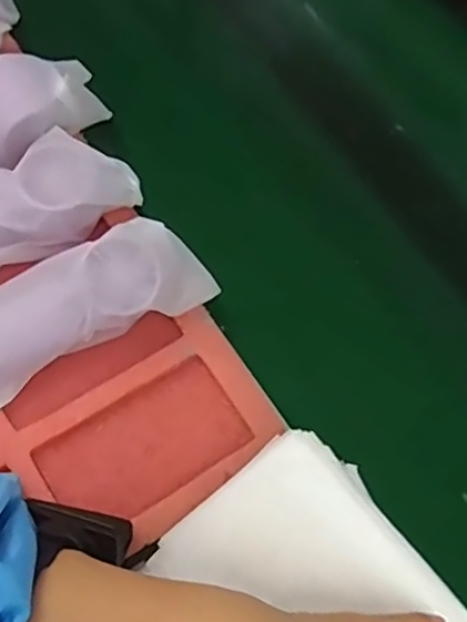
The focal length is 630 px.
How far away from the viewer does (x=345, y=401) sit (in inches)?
22.71

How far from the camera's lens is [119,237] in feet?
1.352

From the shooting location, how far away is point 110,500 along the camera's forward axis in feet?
1.319

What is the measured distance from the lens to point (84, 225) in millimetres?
461

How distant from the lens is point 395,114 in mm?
602

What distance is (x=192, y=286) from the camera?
17.23 inches

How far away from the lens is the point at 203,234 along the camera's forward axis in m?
0.572

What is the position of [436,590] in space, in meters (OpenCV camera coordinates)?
(0.119, 0.167, 0.377)

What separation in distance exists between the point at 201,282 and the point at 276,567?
195 millimetres

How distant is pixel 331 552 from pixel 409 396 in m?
0.232

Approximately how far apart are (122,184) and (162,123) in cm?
10.9

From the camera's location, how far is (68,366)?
1.405 ft

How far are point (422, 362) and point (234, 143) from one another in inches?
9.61

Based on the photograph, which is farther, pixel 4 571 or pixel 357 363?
pixel 357 363

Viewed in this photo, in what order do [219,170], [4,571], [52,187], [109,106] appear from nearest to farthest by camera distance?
1. [4,571]
2. [52,187]
3. [109,106]
4. [219,170]

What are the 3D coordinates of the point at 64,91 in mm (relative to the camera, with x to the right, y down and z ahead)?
(-122, -153, 456)

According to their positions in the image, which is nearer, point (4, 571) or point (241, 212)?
point (4, 571)

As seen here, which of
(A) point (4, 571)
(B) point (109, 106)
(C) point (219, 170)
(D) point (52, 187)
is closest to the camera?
(A) point (4, 571)

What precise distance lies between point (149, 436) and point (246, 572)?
0.115 meters

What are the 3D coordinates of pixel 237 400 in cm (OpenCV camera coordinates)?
(0.2, 6.4, 44.0)

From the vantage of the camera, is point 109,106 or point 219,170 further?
point 219,170

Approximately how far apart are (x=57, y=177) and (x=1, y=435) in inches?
7.13

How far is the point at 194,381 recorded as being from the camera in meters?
0.440
